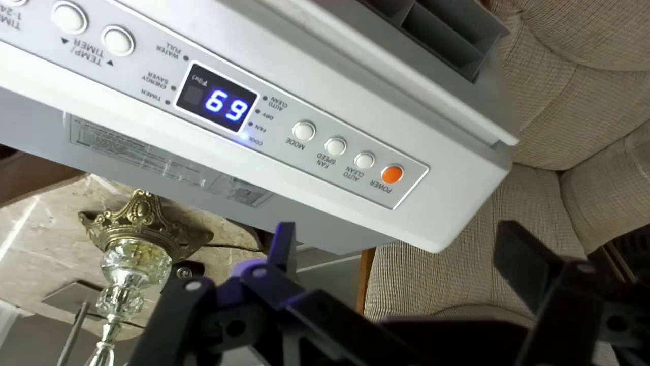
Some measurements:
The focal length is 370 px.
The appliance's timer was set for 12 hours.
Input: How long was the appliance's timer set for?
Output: 12 hours
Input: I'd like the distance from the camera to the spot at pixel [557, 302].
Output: Maybe 3.6 inches.
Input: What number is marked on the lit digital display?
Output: 69
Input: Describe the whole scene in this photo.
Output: A white appliance with a control panel and a lit digital display is seen at a tilted, upside-down angle. A beige upholstered seat is on the right, and an ornate glass and metal object is at the lower left. Dark gripper fingers reach in from the bottom edge.
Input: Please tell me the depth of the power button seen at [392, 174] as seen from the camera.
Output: The camera is 11.3 inches from the power button seen at [392, 174].
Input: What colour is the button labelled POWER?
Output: Orange
